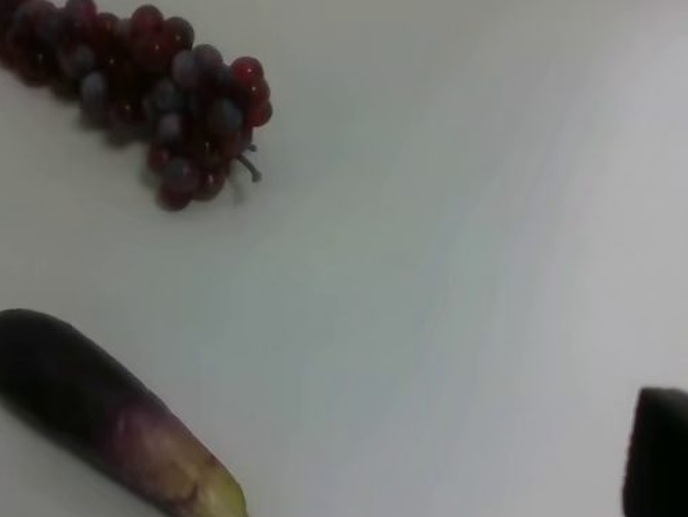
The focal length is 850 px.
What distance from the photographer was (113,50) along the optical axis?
1.561 feet

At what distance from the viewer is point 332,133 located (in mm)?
507

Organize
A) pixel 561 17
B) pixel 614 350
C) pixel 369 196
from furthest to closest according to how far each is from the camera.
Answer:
pixel 561 17 → pixel 369 196 → pixel 614 350

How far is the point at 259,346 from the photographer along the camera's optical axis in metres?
0.424

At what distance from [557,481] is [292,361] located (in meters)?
0.136

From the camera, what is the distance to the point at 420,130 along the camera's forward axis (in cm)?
50.5

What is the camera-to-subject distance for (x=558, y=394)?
1.325ft

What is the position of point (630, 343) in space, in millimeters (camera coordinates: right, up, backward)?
(140, -42, -418)

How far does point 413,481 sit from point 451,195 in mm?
168

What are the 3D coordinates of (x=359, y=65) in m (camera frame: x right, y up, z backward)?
(0.010, 0.121, -0.540)

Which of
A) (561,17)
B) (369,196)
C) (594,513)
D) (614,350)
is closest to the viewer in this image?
(594,513)

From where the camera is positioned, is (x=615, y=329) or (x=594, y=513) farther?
(x=615, y=329)

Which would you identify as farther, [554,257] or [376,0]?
[376,0]

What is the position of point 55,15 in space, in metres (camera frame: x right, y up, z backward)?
(-0.166, 0.139, -0.494)

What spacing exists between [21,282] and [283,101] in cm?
18.8

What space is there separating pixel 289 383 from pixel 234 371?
29 millimetres

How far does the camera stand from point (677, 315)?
1.398ft

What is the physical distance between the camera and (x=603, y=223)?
18.15 inches

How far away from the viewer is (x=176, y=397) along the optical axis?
40.9 cm

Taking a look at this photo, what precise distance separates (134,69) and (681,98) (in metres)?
0.317

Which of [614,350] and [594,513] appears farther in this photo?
[614,350]

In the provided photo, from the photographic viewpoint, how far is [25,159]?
501 millimetres

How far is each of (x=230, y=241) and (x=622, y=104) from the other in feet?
0.809
